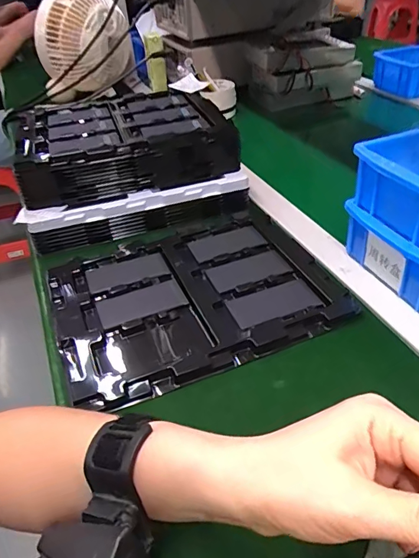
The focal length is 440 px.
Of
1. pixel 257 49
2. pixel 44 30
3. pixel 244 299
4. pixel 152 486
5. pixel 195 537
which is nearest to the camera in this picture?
pixel 152 486

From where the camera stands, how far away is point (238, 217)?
599 millimetres

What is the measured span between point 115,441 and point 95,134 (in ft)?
1.513

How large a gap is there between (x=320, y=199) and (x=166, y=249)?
2.217 feet

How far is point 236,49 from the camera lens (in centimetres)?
95.9

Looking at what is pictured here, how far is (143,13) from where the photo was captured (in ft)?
3.397

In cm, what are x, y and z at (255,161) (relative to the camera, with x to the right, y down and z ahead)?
(10.6, -27.3, 101.3)

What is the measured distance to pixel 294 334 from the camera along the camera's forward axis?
0.409 meters

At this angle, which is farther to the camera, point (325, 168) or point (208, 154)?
point (325, 168)

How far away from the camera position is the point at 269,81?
84.4 cm

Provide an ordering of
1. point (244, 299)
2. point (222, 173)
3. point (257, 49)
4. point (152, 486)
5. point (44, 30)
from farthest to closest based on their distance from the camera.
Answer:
1. point (257, 49)
2. point (44, 30)
3. point (222, 173)
4. point (244, 299)
5. point (152, 486)

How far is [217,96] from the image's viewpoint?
86.9 cm

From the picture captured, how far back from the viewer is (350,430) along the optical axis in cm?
19.6

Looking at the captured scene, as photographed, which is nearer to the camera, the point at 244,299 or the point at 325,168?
the point at 244,299

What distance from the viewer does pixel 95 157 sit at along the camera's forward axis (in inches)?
20.81

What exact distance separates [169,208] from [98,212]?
89mm

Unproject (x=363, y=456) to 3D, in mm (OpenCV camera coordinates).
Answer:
(69, 79, 194)

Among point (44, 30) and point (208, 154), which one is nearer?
point (208, 154)

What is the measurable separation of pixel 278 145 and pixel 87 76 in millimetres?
438

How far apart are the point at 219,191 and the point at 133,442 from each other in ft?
1.295

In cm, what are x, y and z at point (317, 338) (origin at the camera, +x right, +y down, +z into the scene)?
(10.2, 5.6, 41.1)

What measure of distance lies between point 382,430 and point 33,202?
0.461 meters

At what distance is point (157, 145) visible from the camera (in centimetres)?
55.5
